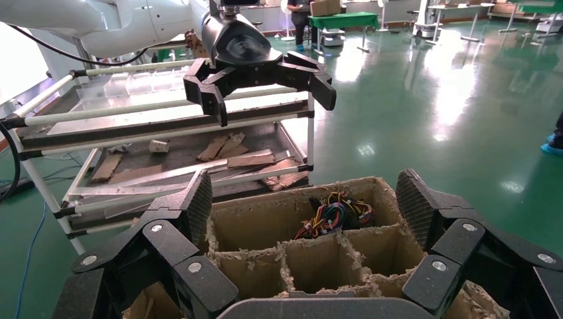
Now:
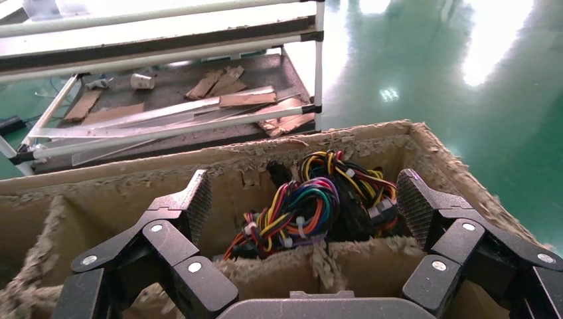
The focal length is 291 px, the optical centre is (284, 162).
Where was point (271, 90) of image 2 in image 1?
[269, 152]
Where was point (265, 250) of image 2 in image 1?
[314, 235]
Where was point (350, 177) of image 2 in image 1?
[349, 203]
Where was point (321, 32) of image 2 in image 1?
[312, 111]
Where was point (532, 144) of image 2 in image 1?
[484, 192]
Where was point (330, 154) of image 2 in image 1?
[339, 193]
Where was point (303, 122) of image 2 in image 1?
[298, 178]
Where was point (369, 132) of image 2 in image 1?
[355, 182]
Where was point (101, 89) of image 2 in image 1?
[122, 153]
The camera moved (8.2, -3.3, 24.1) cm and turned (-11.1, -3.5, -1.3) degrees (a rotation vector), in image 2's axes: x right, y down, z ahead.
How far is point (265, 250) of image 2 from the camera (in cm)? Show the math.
Same point in image 1: (314, 235)
Lens distortion: small
With the camera's turn undone = (314, 235) rotated by (11.1, 3.5, 1.3) degrees = (330, 178)
Parallax in y = 178 − 250 = -72 px
Pixels from centre = 178 − 162 = 16 px
Depth = (focal length × move down − pixels from centre × move ahead) / parallax = (291 × (-3.3) − 16 × 24.1) / (-72) = (-960.3 − 385.6) / (-72) = -1345.9 / (-72) = 18.7 cm
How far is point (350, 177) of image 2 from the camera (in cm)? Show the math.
Same point in image 1: (349, 203)
Lens distortion: small
With the camera's turn undone = (349, 203) rotated by (11.1, 3.5, 1.3) degrees = (367, 148)
Parallax in y = 148 − 177 = -29 px
Pixels from centre = 148 − 162 = -14 px
Depth = (focal length × move down − pixels from centre × move ahead) / parallax = (291 × (-3.3) − (-14) × 24.1) / (-29) = (-960.3 − (-337.4)) / (-29) = -622.9 / (-29) = 21.5 cm
